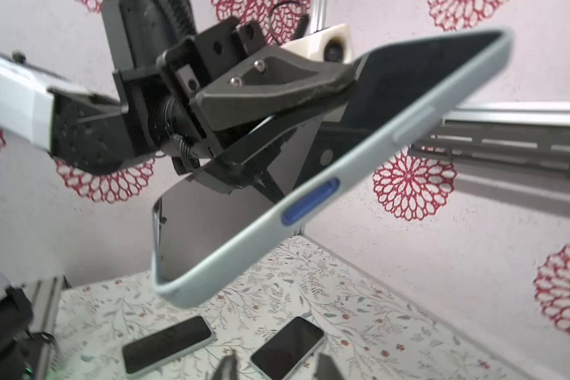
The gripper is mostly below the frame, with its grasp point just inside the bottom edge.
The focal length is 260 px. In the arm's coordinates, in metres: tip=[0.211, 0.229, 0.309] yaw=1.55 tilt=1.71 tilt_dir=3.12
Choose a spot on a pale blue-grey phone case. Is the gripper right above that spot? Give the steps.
Pale blue-grey phone case: pixel (310, 207)
Going straight down, the gripper lands at: (275, 370)
Error right in the image ≈ 0.008 m
Error up in the image ≈ 0.000 m
Image right, in the arm's axes = (cos(yaw), sin(yaw)) = (cos(1.55), sin(1.55)) = (0.021, 1.000)
Image up, in the arm's axes = (-sin(yaw), cos(yaw)) = (-1.000, 0.021)
Move = error right × image right + error up × image up = 0.008 × (0.021, 1.000) + 0.000 × (-1.000, 0.021) = (0.000, 0.008) m
Goal = tip + move = (0.211, 0.229) + (0.000, 0.008) = (0.211, 0.237) m
Distance to move = √(0.000² + 0.008²) = 0.008 m
Lined up (within 0.02 m)? 0.008 < 0.02, so yes
